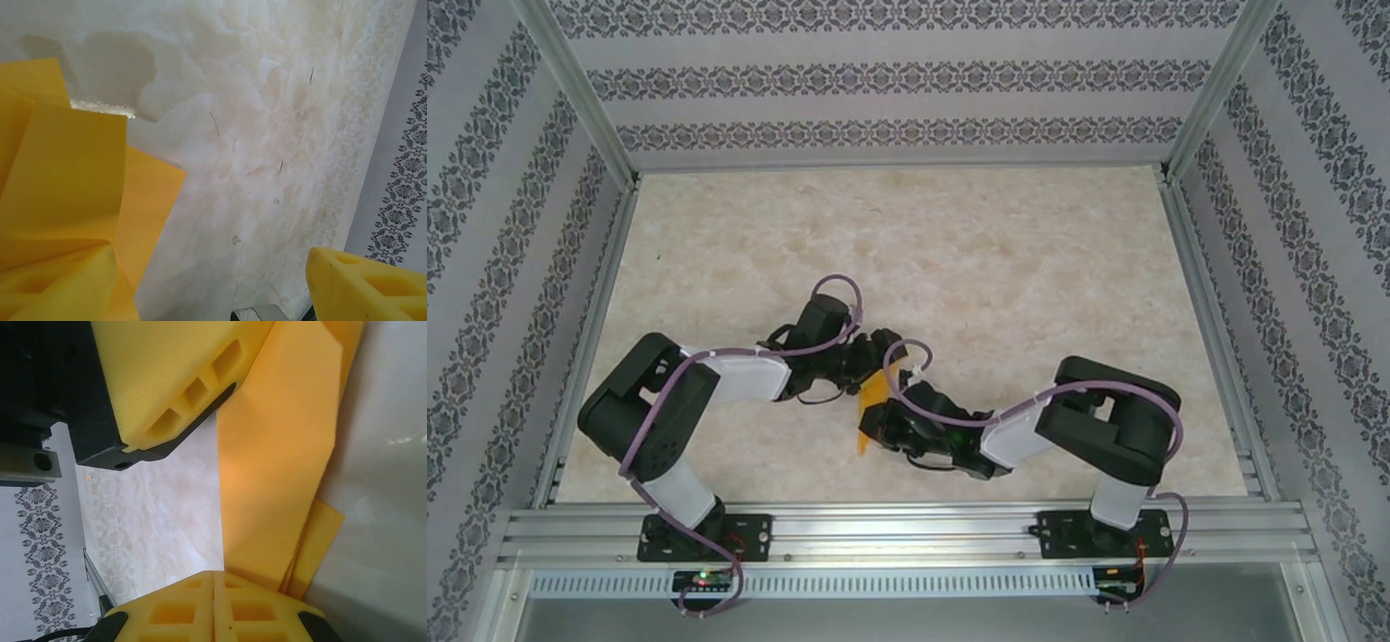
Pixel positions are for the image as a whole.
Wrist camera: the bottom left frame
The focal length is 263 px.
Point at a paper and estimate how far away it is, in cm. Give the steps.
Position in the image: (273, 475)
Opposite edges: (217, 426), (325, 466)
Size in pixels = √((325 − 217)² + (466 − 426)²) = 115 px
True size ≈ 3.0 cm
Depth = focal length × true size / size in pixels = 263 × 3.0 / 115 = 6.9 cm
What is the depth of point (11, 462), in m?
0.071
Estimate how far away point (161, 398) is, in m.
0.058
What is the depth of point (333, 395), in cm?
5.5
